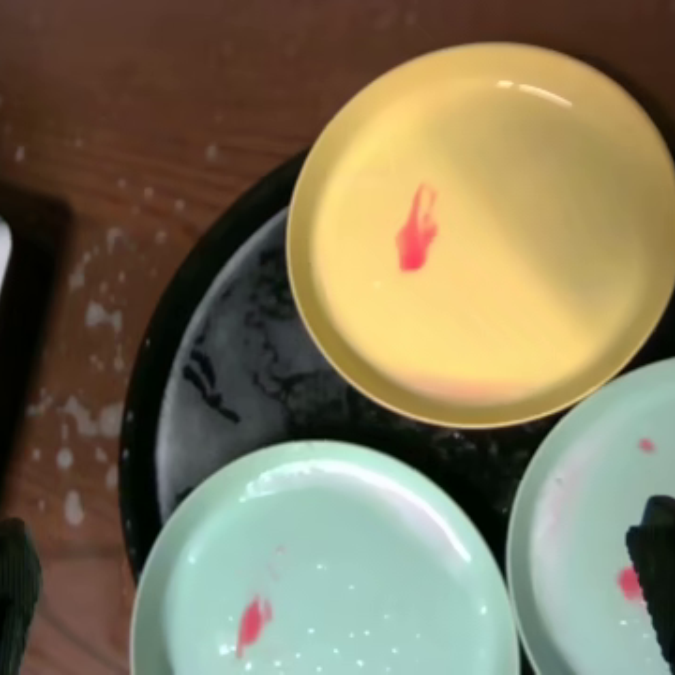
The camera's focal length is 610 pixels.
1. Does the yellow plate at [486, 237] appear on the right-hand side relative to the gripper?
Yes.
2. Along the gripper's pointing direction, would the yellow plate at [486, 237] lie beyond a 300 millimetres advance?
No.
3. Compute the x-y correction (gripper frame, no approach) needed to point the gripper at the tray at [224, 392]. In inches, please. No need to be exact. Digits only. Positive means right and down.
[-2, 4]
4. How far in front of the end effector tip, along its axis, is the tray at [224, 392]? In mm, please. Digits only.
231
